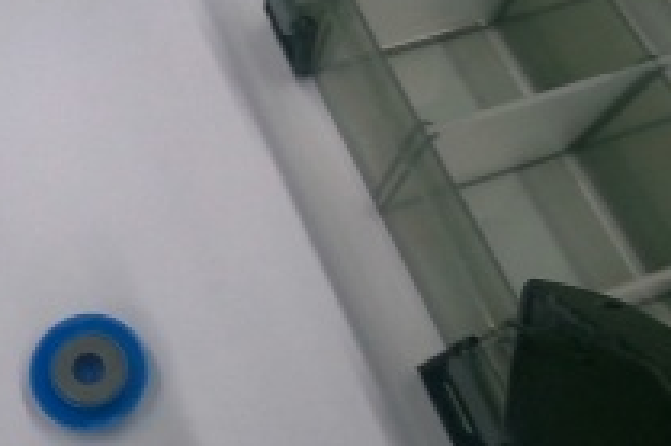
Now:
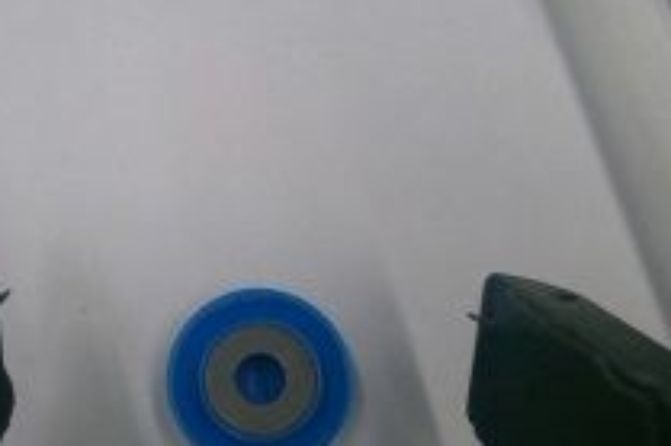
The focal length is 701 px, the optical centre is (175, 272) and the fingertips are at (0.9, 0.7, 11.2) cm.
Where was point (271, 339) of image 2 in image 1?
[95, 343]
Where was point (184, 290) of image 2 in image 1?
[39, 318]
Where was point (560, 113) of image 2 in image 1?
[273, 194]
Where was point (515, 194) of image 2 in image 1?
[248, 246]
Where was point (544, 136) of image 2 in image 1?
[264, 209]
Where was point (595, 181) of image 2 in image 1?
[297, 235]
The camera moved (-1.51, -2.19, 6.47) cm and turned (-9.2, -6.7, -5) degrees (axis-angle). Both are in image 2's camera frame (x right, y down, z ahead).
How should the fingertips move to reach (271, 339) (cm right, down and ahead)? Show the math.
Same point in image 1: (95, 343)
Lens distortion: small
Corrected for the turn = (95, 343) rotated by (9.2, 6.7, 5) degrees = (177, 226)
Disparity in y = 226 - 339 = -113 px
Pixels from centre = 226 - 272 = -46 px
Depth = (focal length · move down - pixels from centre · move ahead) / disparity = (701 · (-2.19) - (-46) · 6.47) / (-113) = (-1535.19 - (-297.62)) / (-113) = -1237.57 / (-113) = 11.0 cm
Right of the camera = (x - centre x) · depth / focal length = (271 - 175) · 11.0 / 701 = 1.5 cm
Down from the camera = (y - centre y) · depth / focal length = (339 - 272) · 11.0 / 701 = 1.1 cm
Offset = (right, down, depth) - fingertips = (1.5, 1.1, 11.0) - (0.9, 0.7, 11.2) = (0.6, 0.4, -0.2) cm
Between the fingers? yes
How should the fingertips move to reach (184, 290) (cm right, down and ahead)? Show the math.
Same point in image 1: (39, 318)
Lens distortion: small
Corrected for the turn = (39, 318) rotated by (9.2, 6.7, 5) degrees = (124, 197)
Disparity in y = 197 - 290 = -93 px
Pixels from centre = 197 - 272 = -75 px
Depth = (focal length · move down - pixels from centre · move ahead) / disparity = (701 · (-2.19) - (-75) · 6.47) / (-93) = (-1535.19 - (-485.25)) / (-93) = -1049.94 / (-93) = 11.3 cm
Right of the camera = (x - centre x) · depth / focal length = (184 - 175) · 11.3 / 701 = 0.1 cm
Down from the camera = (y - centre y) · depth / focal length = (290 - 272) · 11.3 / 701 = 0.3 cm
Offset = (right, down, depth) - fingertips = (0.1, 0.3, 11.3) - (0.9, 0.7, 11.2) = (-0.8, -0.4, 0.1) cm
Between the fingers? yes
